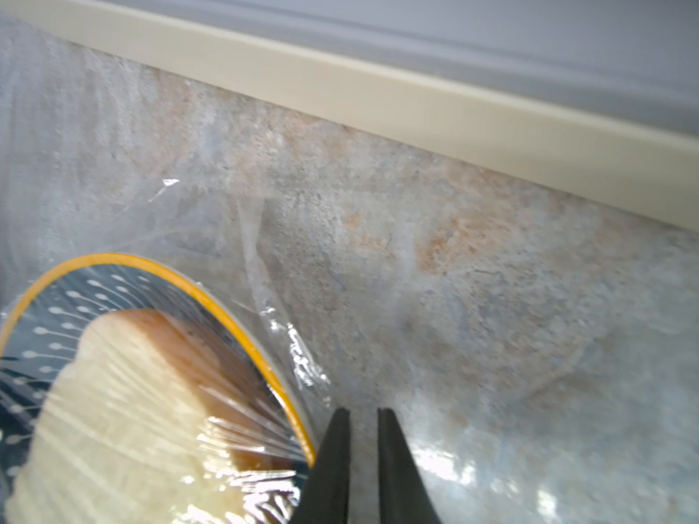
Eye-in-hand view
Give the straight-line distance between the plastic wrap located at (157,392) and the tool tip. (in inches) Reply in plain English. Answer: The distance separating the plastic wrap from the fingertips is 3 in.
